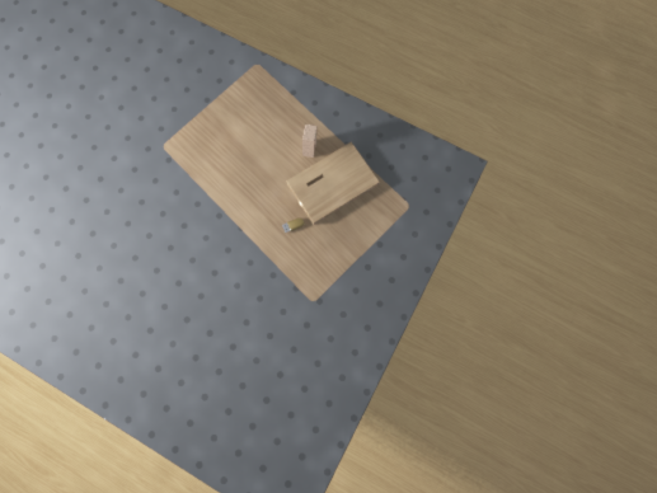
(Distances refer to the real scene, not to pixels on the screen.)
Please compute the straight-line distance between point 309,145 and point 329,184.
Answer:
7.2 cm
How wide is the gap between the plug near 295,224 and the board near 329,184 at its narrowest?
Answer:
1.1 cm
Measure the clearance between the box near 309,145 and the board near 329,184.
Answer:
1.5 cm
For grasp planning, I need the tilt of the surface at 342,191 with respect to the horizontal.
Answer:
0 degrees
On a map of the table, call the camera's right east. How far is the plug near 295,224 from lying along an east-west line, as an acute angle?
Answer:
23 degrees
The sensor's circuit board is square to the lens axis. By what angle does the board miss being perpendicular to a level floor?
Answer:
80 degrees
